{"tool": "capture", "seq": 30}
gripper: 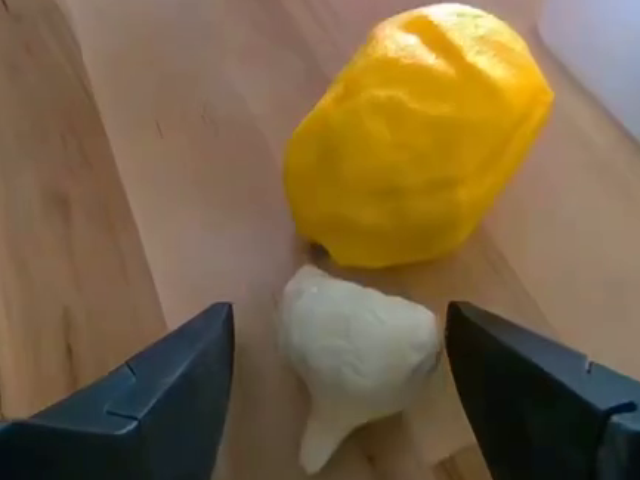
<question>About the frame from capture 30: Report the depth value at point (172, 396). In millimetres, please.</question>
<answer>65 mm</answer>
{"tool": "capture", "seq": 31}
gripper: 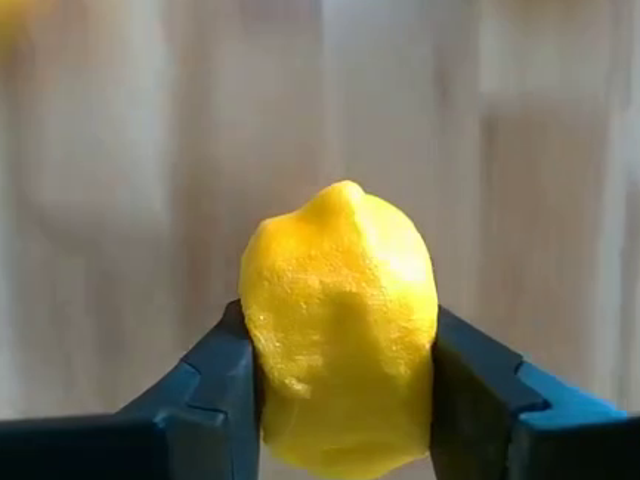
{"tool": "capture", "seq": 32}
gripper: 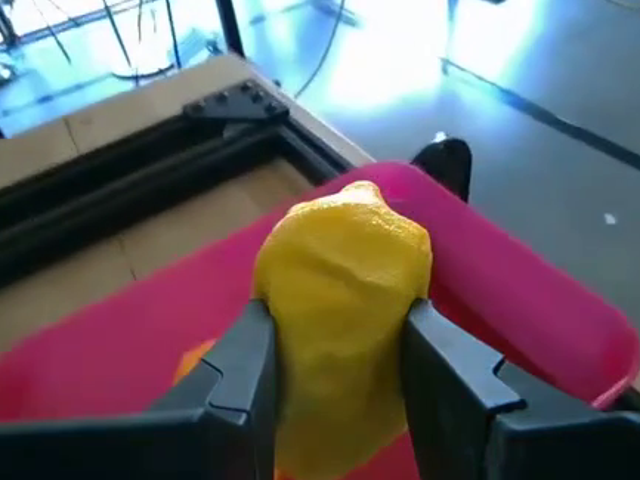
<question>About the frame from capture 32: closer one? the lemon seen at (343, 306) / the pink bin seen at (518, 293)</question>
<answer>the lemon</answer>
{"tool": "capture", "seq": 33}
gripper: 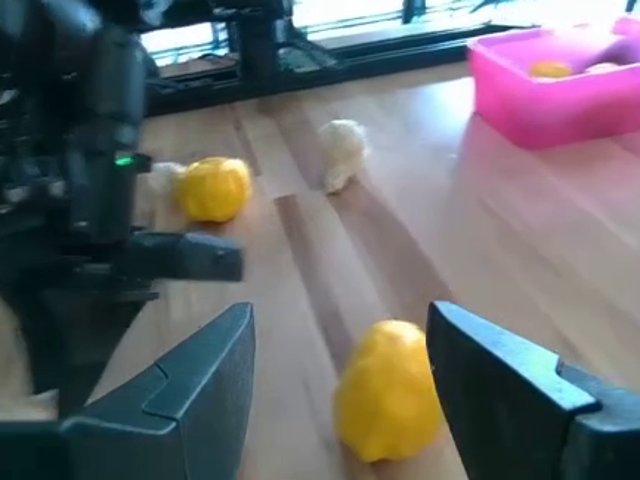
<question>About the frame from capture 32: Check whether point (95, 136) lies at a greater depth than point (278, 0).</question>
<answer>no</answer>
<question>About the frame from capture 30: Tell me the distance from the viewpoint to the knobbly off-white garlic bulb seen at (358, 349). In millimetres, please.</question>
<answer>92 mm</answer>
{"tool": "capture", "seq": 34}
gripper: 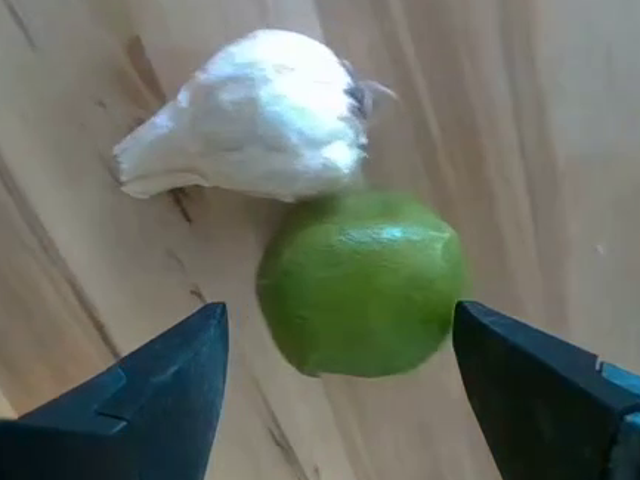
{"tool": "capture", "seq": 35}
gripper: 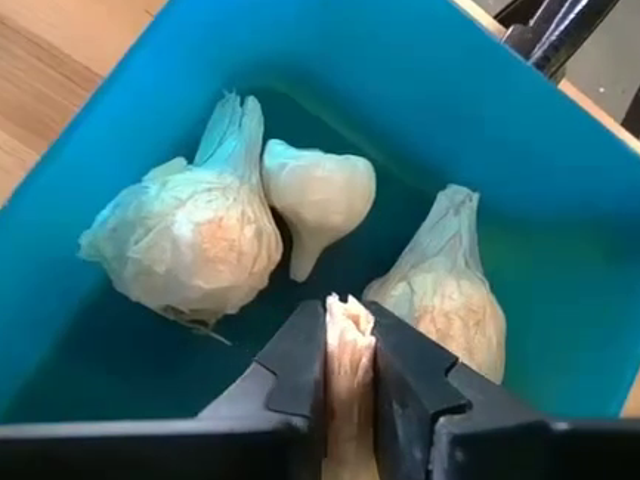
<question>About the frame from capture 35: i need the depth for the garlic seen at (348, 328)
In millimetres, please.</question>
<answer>96 mm</answer>
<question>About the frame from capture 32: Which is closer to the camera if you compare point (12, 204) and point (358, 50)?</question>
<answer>point (12, 204)</answer>
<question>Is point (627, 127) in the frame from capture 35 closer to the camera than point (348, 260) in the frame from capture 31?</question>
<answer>no</answer>
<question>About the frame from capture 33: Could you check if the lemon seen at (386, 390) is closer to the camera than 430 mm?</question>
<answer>yes</answer>
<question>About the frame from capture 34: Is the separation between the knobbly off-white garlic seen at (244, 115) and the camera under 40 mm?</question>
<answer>no</answer>
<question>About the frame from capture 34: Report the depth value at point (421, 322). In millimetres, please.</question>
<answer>110 mm</answer>
